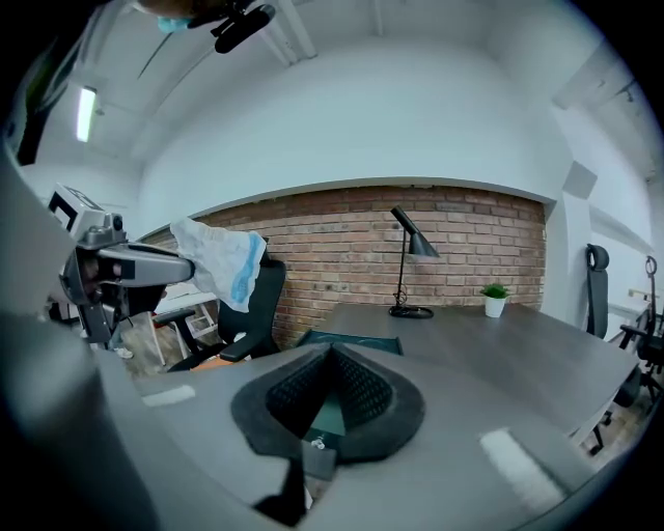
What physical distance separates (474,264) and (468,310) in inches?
10.66

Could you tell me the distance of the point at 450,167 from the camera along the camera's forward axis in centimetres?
61.1

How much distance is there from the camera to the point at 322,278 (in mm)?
971

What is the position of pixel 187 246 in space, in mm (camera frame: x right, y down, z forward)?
(-156, -21, 134)

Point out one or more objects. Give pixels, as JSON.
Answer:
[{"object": "box", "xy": [347, 340]}]

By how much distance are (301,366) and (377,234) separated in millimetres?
869

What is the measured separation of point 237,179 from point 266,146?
12.36 inches

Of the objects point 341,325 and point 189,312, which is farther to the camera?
point 189,312

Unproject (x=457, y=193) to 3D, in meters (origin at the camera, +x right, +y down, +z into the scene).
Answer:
(0.737, -0.423, 0.725)

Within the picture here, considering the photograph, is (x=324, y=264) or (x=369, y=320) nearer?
(x=369, y=320)

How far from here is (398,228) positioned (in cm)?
83.4

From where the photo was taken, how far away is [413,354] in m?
0.41

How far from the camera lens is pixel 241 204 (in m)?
1.05

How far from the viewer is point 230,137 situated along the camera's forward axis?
95.7 centimetres

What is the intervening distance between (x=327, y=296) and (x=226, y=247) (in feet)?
2.77

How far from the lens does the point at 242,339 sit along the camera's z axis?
1.714 ft

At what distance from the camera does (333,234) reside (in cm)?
93.4
